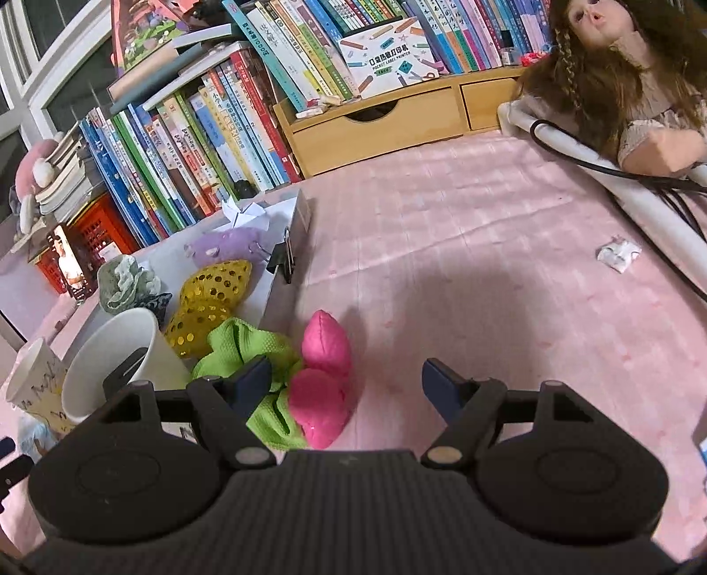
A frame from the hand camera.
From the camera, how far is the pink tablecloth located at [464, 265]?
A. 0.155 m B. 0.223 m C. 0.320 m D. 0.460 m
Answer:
B
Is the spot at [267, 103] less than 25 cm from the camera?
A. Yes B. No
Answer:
B
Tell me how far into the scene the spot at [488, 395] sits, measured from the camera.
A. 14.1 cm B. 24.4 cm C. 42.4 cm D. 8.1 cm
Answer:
D
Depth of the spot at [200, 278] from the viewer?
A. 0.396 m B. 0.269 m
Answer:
B
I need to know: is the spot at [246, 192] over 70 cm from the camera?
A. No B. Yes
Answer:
A
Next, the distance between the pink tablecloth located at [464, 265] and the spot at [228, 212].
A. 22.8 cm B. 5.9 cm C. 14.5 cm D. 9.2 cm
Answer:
A
